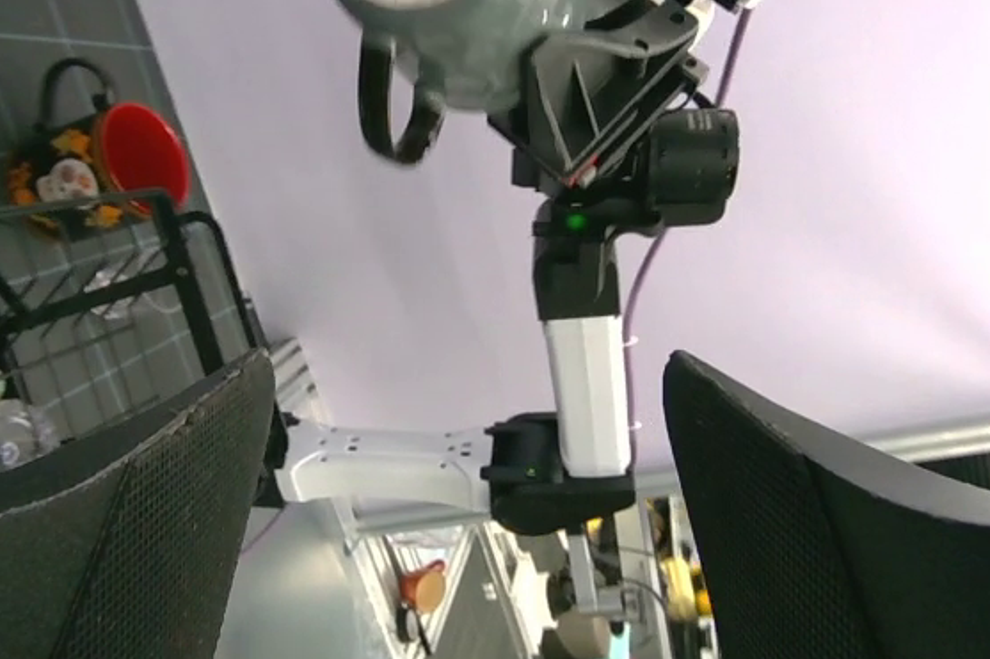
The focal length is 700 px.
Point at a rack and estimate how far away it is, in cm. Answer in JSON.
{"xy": [82, 333], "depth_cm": 64.7}
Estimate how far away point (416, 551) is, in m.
1.211
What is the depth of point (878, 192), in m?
0.800
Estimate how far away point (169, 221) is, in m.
0.430
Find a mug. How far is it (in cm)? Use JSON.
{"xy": [121, 148], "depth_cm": 64.8}
